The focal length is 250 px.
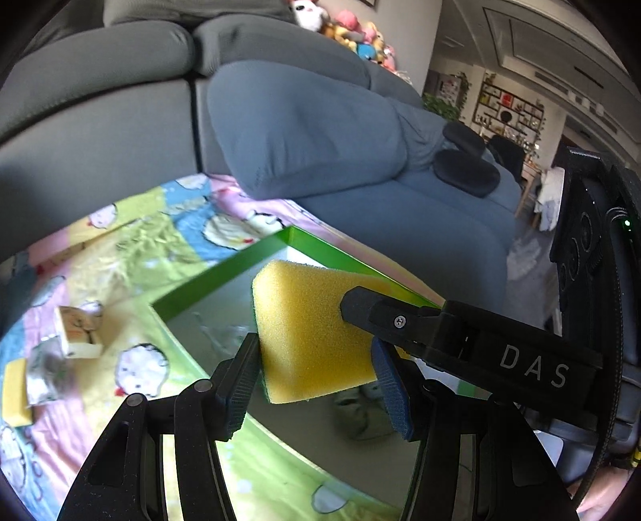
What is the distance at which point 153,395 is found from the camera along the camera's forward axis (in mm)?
194

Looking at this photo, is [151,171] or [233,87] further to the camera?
[151,171]

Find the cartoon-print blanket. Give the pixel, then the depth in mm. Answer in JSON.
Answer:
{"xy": [132, 257], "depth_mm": 340}

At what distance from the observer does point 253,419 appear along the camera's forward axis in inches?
5.43

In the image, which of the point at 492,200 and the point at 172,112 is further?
the point at 492,200

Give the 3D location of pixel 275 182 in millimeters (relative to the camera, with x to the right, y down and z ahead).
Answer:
(-90, -196, 499)

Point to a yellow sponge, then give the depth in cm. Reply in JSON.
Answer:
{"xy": [308, 333], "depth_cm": 11.2}

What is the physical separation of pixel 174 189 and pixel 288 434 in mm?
561

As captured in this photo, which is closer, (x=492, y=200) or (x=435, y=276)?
(x=435, y=276)

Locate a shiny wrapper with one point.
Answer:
(48, 372)

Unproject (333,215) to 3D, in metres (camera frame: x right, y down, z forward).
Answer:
(0.035, -0.133, 0.552)

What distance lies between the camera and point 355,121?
61.4 cm

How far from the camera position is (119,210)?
40.5cm

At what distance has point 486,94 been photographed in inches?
109.80

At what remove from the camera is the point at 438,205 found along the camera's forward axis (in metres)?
0.77

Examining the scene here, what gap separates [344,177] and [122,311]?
611 millimetres

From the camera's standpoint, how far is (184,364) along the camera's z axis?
22.7 centimetres

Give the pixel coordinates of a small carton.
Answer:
[76, 333]

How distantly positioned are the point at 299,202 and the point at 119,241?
16.41 inches

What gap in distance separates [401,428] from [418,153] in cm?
125.8

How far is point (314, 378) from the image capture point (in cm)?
11.0

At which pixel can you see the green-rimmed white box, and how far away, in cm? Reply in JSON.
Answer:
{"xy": [223, 268], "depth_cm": 25.6}

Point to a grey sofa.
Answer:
(119,99)
